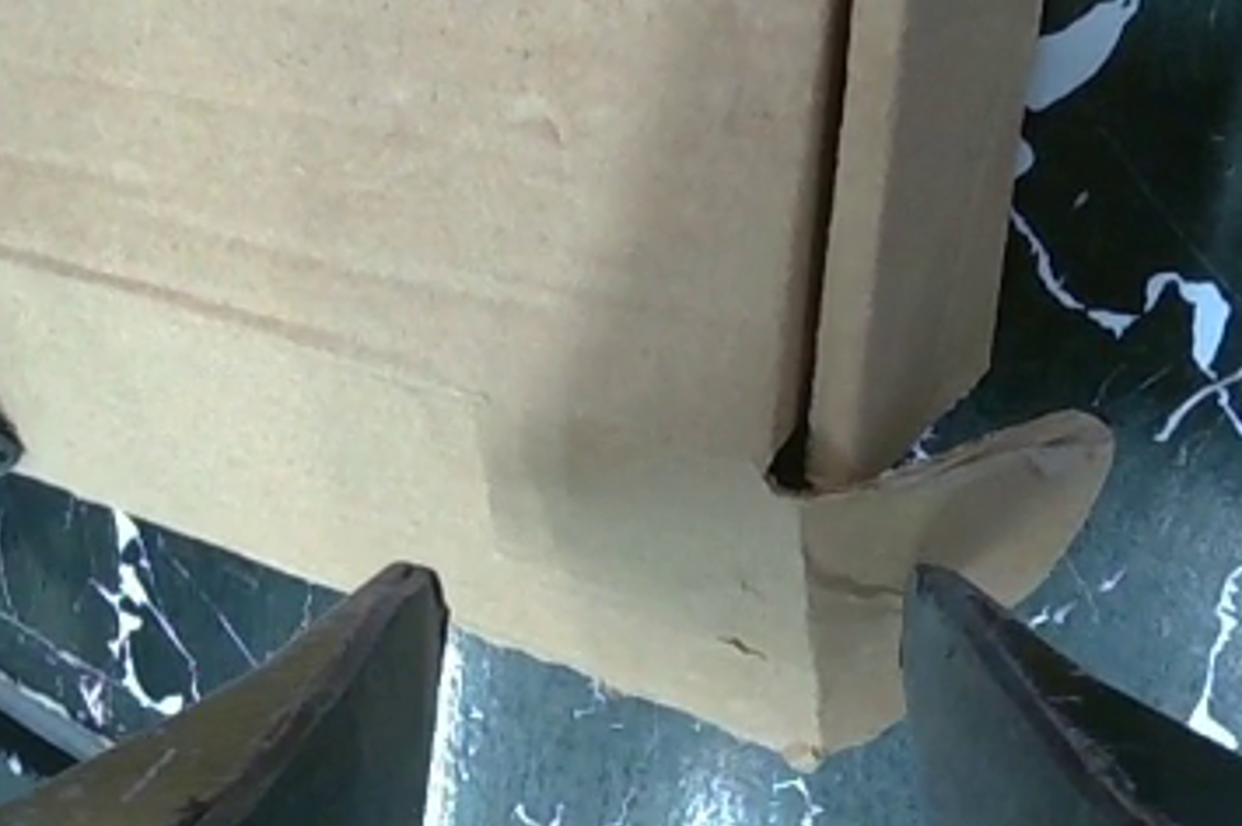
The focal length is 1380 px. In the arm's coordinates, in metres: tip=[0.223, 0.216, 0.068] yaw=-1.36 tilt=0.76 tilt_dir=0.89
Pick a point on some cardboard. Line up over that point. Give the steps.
Cardboard: at (393, 47)
Going straight down, the gripper lands at: (690, 596)
Offset right in the image ~ -0.033 m
Offset up in the image ~ 0.058 m
Image right, in the arm's axes = (cos(yaw), sin(yaw)) = (cos(-1.36), sin(-1.36)) = (0.209, -0.978)
Image up, in the arm's axes = (-sin(yaw), cos(yaw)) = (0.978, 0.209)
Move = offset right * image right + offset up * image up = -0.033 * (0.209, -0.978) + 0.058 * (0.978, 0.209) = (0.050, 0.044) m
Target = tip + move = (0.223, 0.216) + (0.050, 0.044) = (0.273, 0.260) m
Length of the move = sqrt(0.050**2 + 0.044**2) = 0.067 m
Lined up before the move (within 0.02 m)? 0.067 >= 0.02, so no
